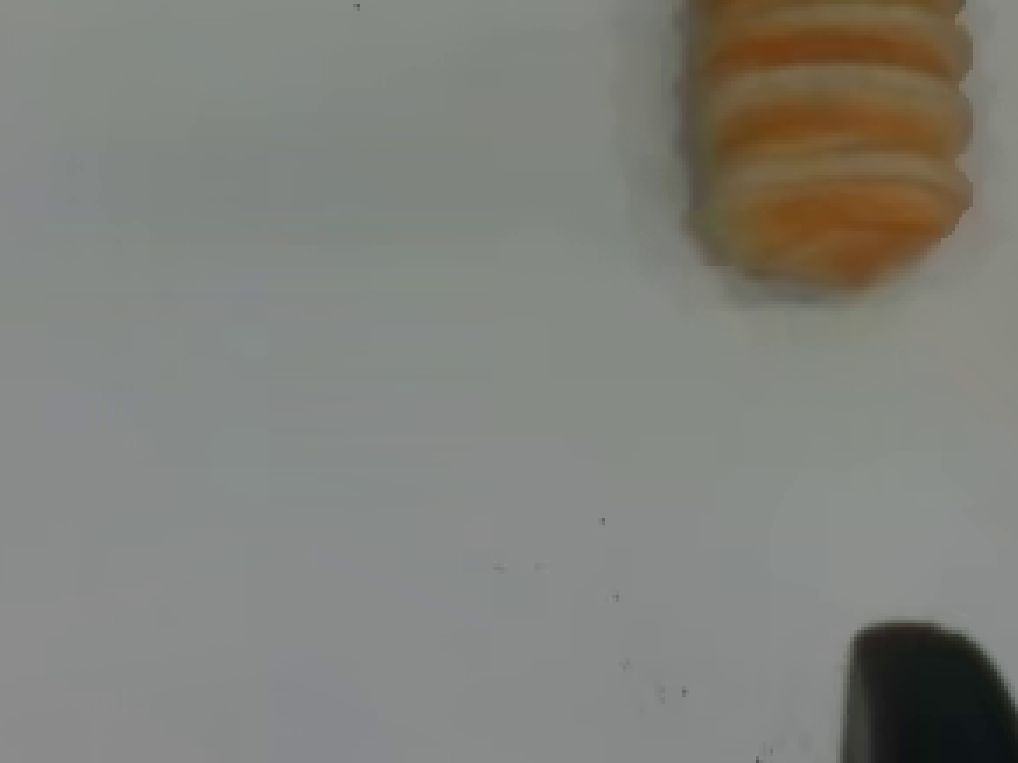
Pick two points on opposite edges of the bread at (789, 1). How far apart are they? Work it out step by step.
Real size: about 6.2 cm
Edge pixels: (694, 1), (963, 1)
Size in the image = 963 - 694 = 269 px
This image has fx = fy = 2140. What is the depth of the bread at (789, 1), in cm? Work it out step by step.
Depth = focal length * real size / size in the image = 2140 * 6.2 / 269 = 49.3 cm
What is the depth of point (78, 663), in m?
0.461
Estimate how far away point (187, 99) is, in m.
0.513
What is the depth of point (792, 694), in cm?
46.7
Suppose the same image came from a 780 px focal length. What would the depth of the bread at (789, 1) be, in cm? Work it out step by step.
Depth = focal length * real size / size in the image = 780 * 6.2 / 269 = 18.0 cm
